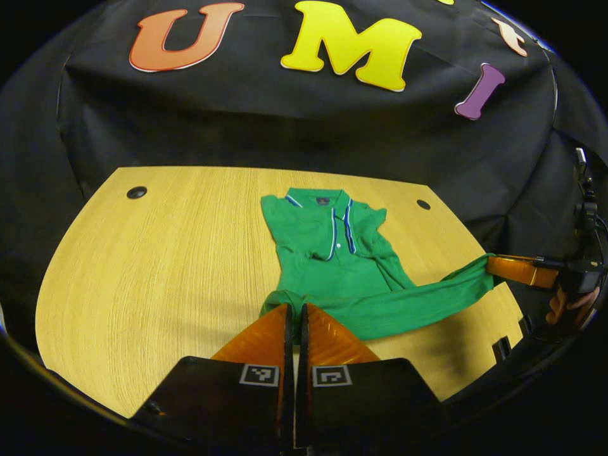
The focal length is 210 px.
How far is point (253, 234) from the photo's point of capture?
0.345 m

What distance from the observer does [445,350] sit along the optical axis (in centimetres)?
20.9

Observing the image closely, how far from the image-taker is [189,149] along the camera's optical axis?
440 mm

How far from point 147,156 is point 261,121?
0.337 m

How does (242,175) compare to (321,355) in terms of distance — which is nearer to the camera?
(321,355)

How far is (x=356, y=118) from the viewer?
1.458ft

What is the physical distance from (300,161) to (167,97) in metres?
0.421

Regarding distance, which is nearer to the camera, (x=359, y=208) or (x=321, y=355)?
(x=321, y=355)

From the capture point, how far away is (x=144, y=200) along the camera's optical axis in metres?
0.353

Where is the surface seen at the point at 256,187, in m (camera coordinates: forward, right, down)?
(0.464, -0.112, -0.111)

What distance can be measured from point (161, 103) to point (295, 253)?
51.1 centimetres

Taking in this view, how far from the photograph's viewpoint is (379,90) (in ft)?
1.246

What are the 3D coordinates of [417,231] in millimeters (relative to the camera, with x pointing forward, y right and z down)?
(428, 268, 9)

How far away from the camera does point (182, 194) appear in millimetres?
396

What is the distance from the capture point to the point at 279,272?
294 millimetres

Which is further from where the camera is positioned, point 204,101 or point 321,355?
point 204,101

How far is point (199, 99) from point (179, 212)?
1.022 feet
